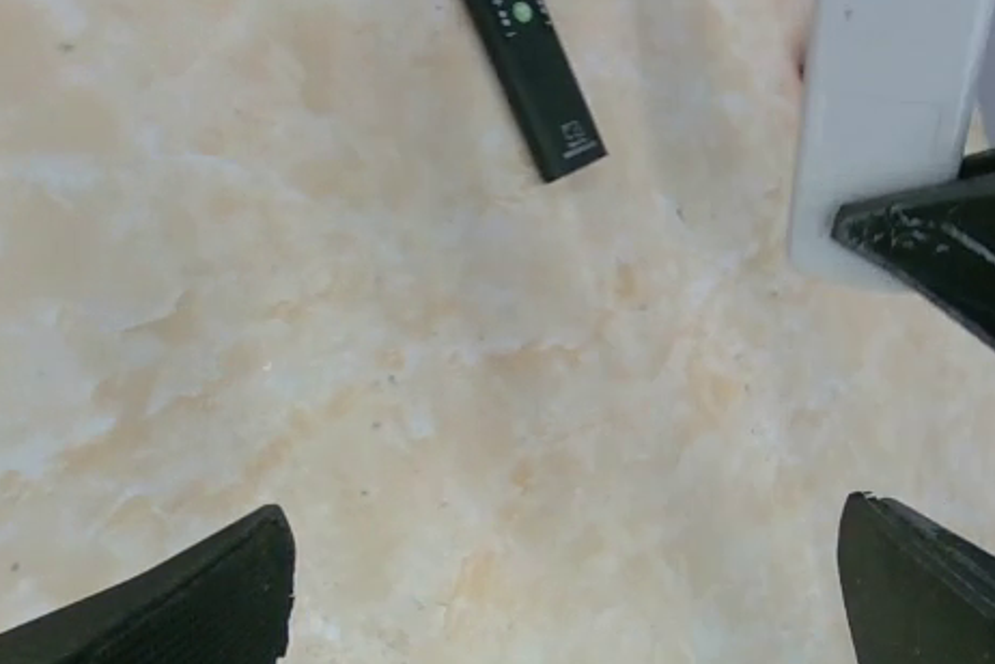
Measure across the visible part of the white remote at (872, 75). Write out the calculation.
Physical size: about 5.2 cm
Edges: (806, 65), (972, 91)
Size in pixels = sqrt((972 - 806)^2 + (91 - 65)^2) = 168 px
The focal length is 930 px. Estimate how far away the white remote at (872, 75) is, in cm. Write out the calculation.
Distance = focal length * physical size / size in pixels = 930 * 5.2 / 168 = 28.8 cm
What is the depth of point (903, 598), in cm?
12.8
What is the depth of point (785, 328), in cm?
53.4
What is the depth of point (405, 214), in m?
0.375
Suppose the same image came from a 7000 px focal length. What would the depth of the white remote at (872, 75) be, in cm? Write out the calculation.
Distance = focal length * physical size / size in pixels = 7000 * 5.2 / 168 = 216.7 cm
